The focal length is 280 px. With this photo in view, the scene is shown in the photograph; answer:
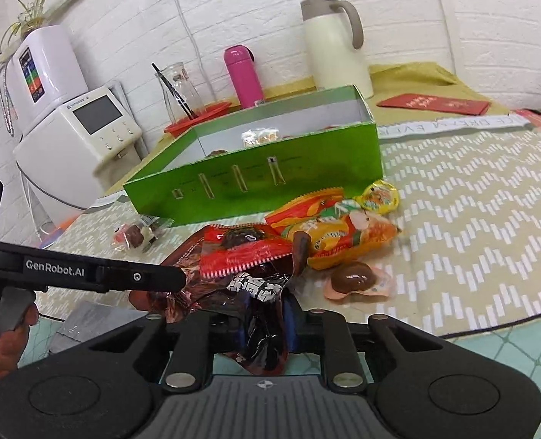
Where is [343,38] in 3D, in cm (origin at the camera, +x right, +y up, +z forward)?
(15.2, 37.9, 49.7)

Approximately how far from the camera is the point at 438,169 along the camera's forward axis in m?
0.25

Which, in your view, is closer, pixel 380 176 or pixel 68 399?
pixel 68 399

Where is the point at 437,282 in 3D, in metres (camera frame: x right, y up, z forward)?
(0.102, -0.038, 0.151)

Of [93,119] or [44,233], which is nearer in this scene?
[93,119]

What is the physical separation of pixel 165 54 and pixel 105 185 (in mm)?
420

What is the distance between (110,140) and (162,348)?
800 millimetres

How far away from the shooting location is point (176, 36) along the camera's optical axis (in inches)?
25.61

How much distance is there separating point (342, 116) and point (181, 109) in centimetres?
43.6

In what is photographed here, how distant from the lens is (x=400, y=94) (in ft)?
1.70

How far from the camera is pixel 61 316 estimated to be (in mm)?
241

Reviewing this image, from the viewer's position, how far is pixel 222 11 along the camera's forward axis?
59.4cm

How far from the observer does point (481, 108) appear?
350mm

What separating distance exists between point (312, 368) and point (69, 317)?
0.682 feet

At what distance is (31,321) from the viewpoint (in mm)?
131

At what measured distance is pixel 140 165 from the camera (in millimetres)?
696

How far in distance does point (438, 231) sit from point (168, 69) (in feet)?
2.14

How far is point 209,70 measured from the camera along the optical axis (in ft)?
2.30

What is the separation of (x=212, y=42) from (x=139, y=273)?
71.8cm

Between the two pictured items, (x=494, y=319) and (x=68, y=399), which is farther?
(x=494, y=319)

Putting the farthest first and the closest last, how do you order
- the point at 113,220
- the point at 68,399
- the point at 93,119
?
the point at 93,119 > the point at 113,220 > the point at 68,399

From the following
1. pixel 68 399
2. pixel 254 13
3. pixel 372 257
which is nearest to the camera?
pixel 68 399

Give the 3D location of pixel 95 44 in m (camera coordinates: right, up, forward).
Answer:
(-0.573, 0.583, 0.676)
